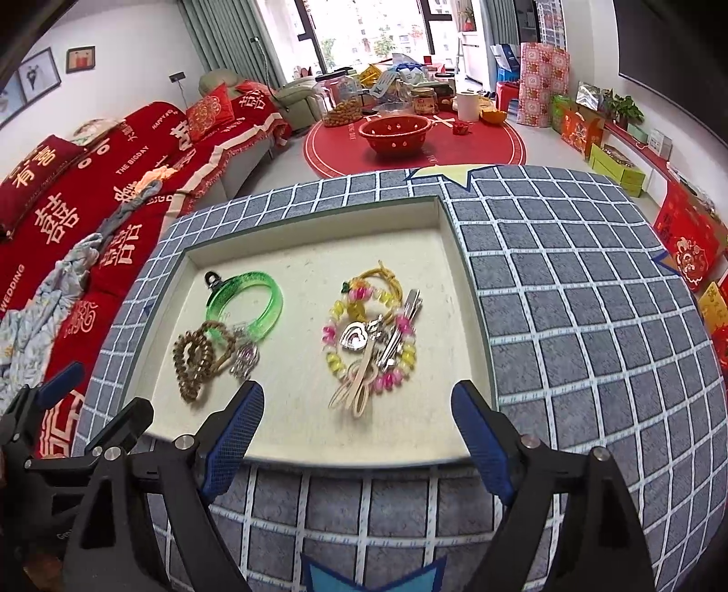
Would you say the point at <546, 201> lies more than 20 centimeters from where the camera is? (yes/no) Yes.
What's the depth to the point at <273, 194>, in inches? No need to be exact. Approximately 15 inches.
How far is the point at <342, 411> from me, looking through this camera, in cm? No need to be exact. 17 centimeters from the camera.
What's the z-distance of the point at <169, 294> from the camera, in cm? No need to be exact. 26 centimeters, roughly.
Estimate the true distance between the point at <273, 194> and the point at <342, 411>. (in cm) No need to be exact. About 33 centimeters apart.
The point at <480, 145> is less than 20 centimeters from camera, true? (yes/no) No.
